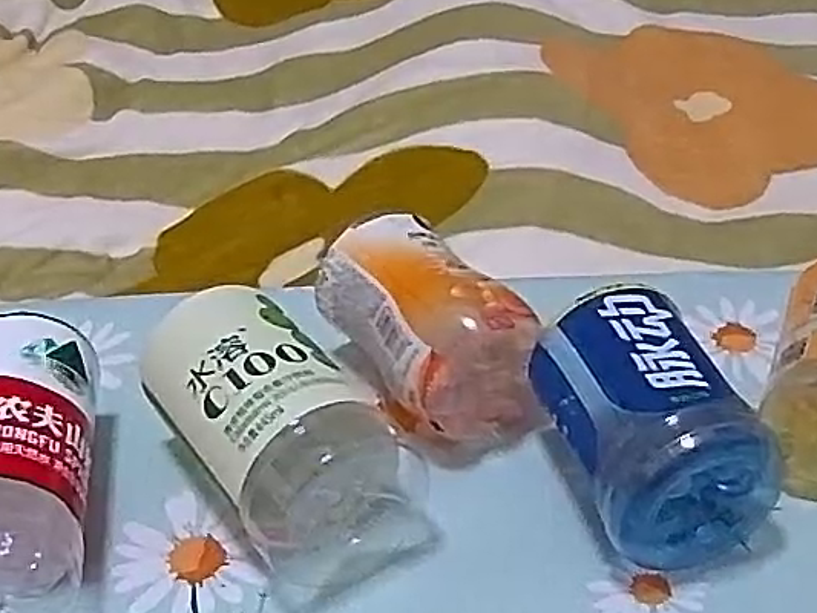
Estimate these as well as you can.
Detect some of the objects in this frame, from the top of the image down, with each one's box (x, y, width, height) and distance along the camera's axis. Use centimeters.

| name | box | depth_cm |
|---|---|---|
| blue plastic bottle | [530, 285, 252, 287] | 35.0 |
| white plastic bottle | [141, 287, 294, 321] | 37.2 |

